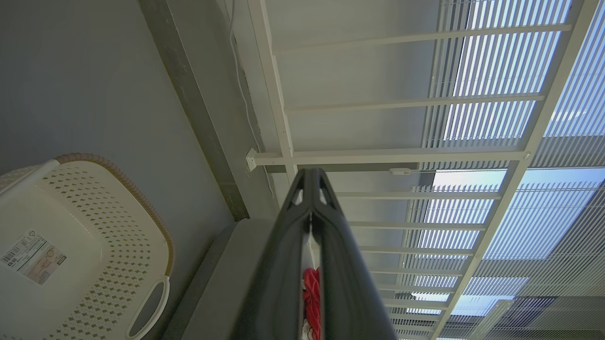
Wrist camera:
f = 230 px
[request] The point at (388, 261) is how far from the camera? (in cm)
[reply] It's roughly 133.2 cm from the lens.
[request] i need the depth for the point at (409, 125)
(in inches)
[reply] Estimated at 40.1 in.
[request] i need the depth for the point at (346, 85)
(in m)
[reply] Roughly 0.962 m from the viewpoint.
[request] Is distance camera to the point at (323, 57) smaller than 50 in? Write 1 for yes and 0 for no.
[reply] 1
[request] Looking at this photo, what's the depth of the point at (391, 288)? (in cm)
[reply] 139.6 cm or so.
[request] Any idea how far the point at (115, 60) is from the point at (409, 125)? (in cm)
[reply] That's roughly 103.6 cm.
